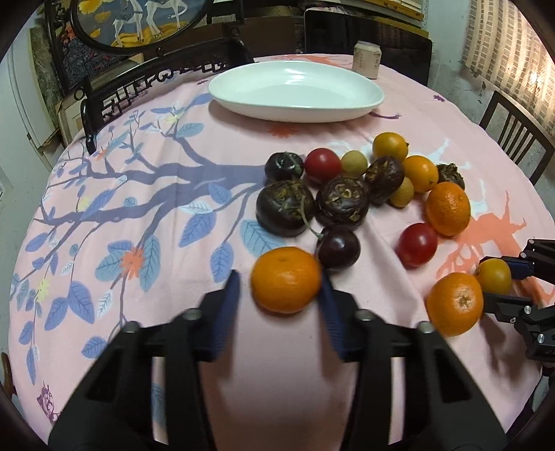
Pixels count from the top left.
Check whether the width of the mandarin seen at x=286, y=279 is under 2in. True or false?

True.

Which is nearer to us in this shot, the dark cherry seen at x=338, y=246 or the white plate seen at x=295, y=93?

dark cherry

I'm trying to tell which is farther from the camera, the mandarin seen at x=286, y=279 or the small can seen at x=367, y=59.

small can

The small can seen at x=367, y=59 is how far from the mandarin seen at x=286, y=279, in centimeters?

49.9

